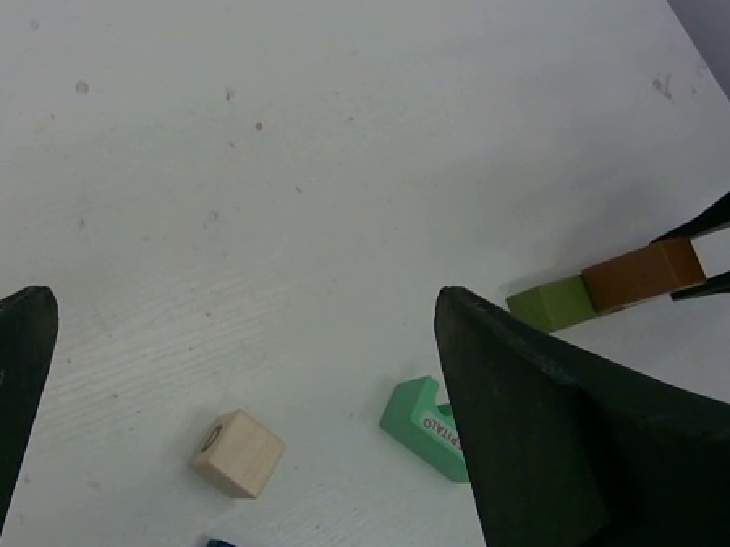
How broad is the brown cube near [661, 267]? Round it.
3 centimetres.
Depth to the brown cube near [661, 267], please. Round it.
37 centimetres.
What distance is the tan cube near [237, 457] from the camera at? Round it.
29 centimetres.
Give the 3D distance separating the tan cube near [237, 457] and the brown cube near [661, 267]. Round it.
27 centimetres.
